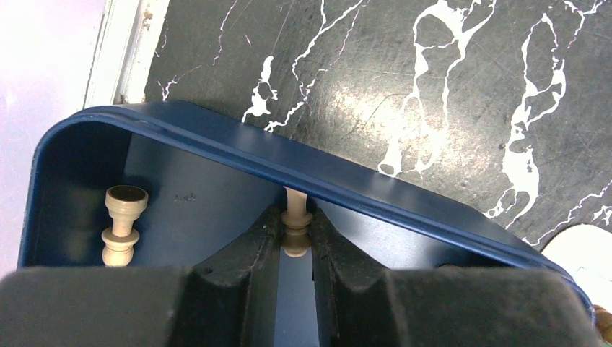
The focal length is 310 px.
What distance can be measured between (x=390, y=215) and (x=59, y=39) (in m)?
0.155

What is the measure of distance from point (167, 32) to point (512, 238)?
0.526ft

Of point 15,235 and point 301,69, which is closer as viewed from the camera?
point 301,69

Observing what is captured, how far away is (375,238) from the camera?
0.507ft

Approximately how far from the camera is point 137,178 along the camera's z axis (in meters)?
0.148

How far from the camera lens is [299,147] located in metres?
0.131

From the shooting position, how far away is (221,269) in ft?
0.246

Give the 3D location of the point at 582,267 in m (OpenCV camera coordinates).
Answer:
(0.144, 0.046, 0.157)

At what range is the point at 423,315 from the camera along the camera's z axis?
0.100 feet

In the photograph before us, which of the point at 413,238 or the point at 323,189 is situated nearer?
the point at 323,189

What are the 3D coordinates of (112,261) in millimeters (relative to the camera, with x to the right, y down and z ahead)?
(-88, 40, 145)

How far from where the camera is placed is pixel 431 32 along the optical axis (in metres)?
0.131

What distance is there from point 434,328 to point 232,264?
58mm

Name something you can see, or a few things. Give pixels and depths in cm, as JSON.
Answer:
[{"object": "dark blue tray", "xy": [216, 144], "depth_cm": 9.2}]

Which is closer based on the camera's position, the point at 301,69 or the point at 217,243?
the point at 301,69

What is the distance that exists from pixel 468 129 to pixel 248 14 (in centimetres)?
11.0

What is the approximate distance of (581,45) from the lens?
132 millimetres

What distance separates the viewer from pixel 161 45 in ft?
0.439
